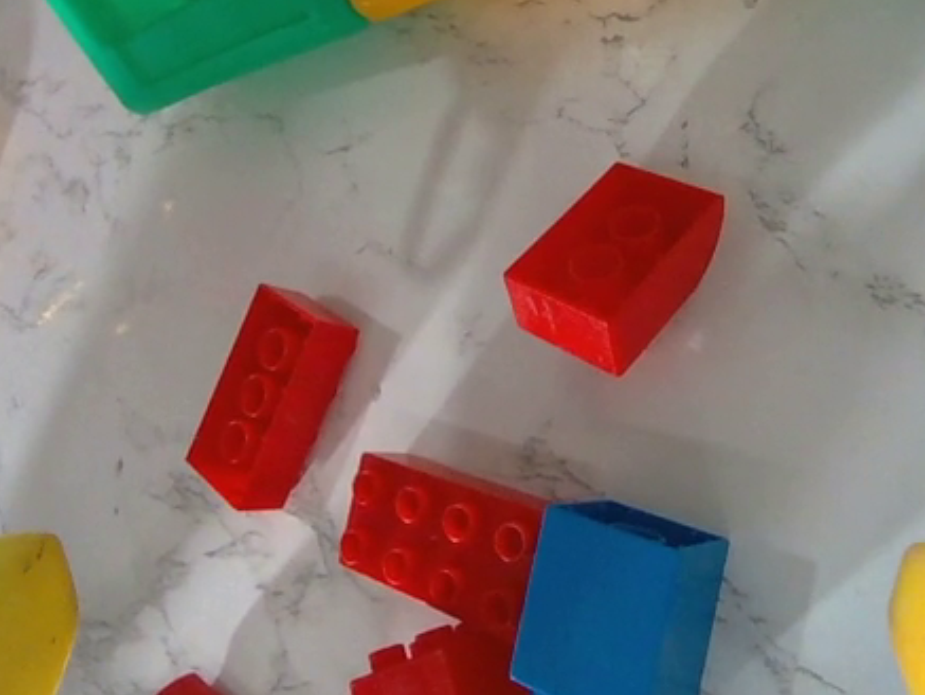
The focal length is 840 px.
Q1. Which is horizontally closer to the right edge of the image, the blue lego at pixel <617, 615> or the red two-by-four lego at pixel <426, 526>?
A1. the blue lego

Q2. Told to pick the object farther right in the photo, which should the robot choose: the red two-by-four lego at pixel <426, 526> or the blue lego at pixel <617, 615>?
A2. the blue lego

